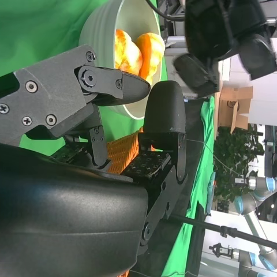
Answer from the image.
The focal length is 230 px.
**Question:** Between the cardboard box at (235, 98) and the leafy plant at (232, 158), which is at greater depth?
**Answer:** The leafy plant

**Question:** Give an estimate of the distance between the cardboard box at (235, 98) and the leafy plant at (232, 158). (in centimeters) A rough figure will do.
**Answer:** 239 cm

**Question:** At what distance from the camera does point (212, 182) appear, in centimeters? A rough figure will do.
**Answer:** 172 cm

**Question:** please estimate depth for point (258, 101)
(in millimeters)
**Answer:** 2543 mm

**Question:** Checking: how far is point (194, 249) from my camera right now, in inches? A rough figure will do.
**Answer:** 45 in

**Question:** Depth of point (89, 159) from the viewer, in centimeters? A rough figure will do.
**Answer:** 18 cm

